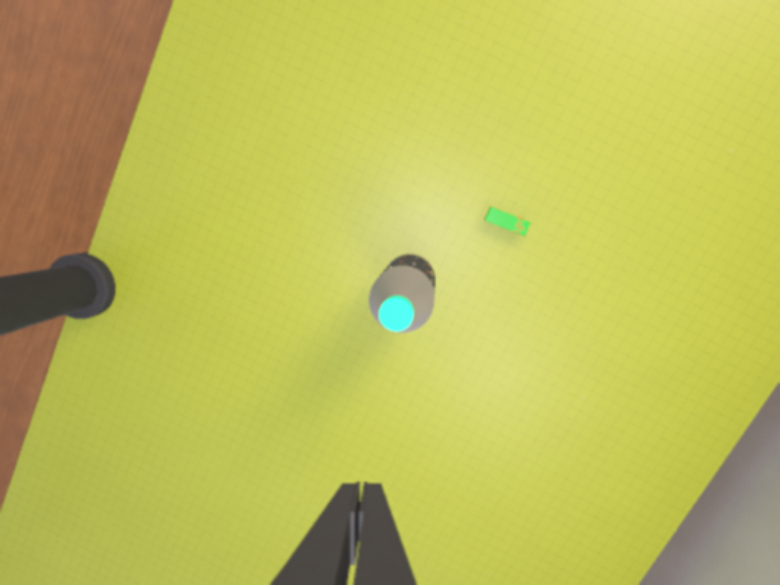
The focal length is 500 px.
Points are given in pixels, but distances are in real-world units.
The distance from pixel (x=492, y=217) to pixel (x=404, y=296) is 207 millimeters.
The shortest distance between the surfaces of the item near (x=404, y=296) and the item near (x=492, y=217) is 86 millimeters.
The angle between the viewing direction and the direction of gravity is 12°.
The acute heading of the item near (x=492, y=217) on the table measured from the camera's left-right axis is 21°.
